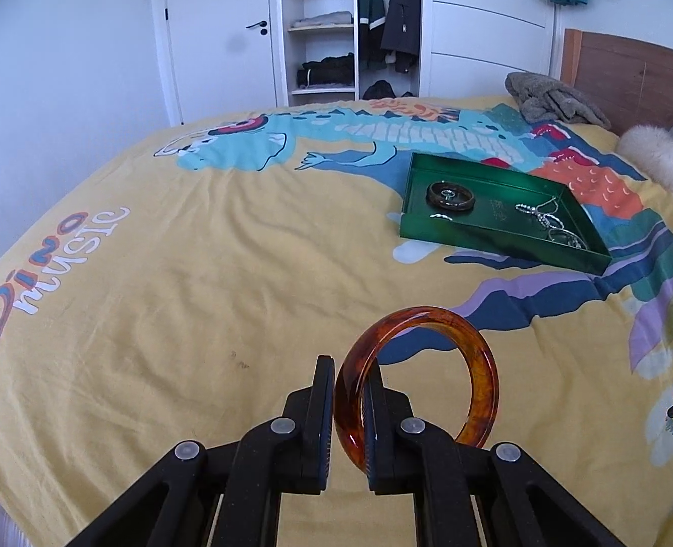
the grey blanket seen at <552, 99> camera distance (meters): 0.656
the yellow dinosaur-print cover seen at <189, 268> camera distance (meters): 0.349
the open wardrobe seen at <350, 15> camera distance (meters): 1.251
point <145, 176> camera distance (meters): 0.615
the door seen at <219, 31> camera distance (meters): 1.611
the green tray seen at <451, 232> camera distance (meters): 0.352
